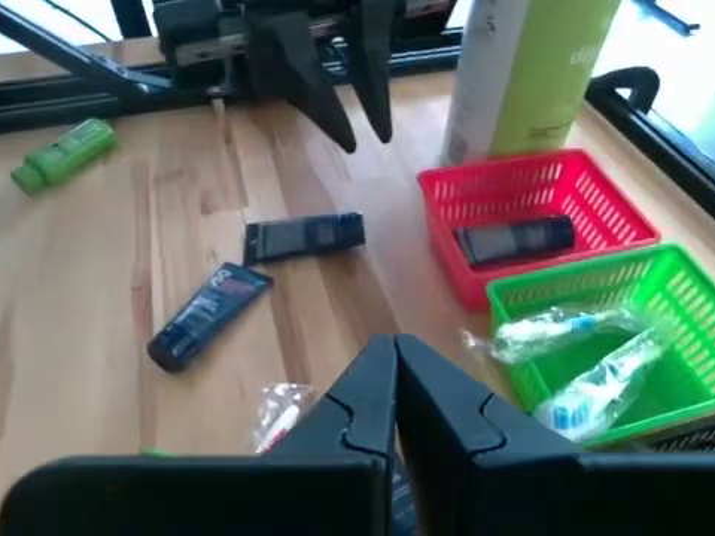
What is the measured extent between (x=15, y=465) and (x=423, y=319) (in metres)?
0.281

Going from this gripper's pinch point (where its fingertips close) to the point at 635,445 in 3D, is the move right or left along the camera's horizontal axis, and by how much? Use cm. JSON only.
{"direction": "right", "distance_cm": 13.8}

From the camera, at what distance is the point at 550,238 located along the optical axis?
38.3cm

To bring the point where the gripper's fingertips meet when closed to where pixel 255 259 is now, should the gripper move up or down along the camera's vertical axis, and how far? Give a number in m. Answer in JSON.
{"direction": "up", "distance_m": 0.025}

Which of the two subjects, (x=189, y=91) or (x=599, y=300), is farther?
(x=189, y=91)

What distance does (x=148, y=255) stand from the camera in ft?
1.304

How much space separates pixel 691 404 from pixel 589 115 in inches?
13.75

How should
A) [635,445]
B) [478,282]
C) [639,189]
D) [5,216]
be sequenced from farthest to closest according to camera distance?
[639,189] → [5,216] → [478,282] → [635,445]

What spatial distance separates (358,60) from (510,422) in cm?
25.8

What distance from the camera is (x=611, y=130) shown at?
53.0 centimetres

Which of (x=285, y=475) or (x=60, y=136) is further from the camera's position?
(x=60, y=136)

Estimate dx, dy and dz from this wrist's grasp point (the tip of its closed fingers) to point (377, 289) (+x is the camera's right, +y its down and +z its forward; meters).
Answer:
(0.006, -0.001, 0.271)

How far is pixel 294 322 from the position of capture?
1.179 ft

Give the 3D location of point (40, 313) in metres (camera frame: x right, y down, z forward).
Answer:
(-0.238, 0.034, 0.358)

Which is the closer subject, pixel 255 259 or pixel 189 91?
pixel 255 259

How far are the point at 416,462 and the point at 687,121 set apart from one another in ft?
7.720

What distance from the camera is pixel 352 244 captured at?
15.59 inches

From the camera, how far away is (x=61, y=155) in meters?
0.445

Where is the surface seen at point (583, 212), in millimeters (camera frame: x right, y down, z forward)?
(191, -47, 409)

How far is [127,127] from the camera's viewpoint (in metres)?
0.511

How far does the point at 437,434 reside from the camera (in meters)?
0.070

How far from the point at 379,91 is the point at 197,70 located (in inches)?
4.24

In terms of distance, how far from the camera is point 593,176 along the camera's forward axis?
397 millimetres

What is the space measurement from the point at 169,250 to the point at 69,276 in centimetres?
7.9

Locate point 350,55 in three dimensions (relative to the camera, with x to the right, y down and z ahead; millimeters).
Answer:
(-4, -126, 286)

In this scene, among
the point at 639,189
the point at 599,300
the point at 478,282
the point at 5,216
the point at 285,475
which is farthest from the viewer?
the point at 639,189

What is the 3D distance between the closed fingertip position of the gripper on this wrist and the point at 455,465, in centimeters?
4.7
